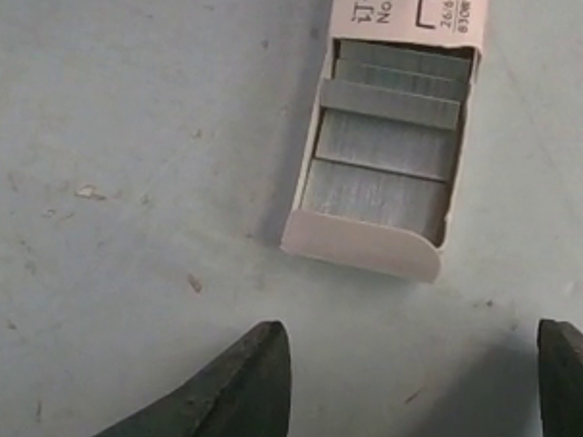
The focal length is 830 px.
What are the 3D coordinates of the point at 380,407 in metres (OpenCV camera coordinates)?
(0.016, 0.034, 0.149)

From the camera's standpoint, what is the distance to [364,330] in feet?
0.509

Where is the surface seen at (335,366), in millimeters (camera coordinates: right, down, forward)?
(9, 27, 153)

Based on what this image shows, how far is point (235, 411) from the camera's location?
0.338ft

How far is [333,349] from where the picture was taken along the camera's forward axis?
0.507 ft

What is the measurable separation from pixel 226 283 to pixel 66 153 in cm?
4.4

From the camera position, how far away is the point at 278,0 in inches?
7.24

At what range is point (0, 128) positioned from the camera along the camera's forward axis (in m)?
0.180

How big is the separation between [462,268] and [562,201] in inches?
0.98

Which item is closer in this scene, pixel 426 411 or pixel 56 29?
pixel 426 411

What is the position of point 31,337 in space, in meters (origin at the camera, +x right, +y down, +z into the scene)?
(-0.048, 0.022, 0.163)

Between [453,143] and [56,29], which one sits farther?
[56,29]

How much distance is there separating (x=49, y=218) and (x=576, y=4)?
0.390 feet

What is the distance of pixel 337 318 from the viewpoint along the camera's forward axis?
15.7cm

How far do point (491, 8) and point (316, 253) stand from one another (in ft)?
0.222

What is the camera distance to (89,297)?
164mm

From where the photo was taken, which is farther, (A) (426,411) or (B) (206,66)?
(B) (206,66)

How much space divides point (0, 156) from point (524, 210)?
0.106 m

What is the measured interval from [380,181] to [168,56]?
0.178ft

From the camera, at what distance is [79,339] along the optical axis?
16.2 cm

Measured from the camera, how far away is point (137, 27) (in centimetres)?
18.5
